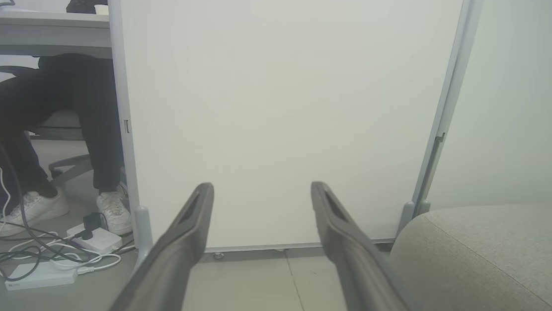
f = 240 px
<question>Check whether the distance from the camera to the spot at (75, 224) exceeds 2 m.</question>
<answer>no</answer>
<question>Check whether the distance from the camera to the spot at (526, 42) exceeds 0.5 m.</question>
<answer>yes</answer>
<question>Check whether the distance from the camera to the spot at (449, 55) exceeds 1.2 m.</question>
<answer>no</answer>
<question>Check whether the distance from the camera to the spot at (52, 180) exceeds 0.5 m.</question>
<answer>yes</answer>
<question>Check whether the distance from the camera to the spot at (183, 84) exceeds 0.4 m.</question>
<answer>yes</answer>
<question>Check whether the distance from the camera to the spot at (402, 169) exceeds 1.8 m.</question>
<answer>no</answer>
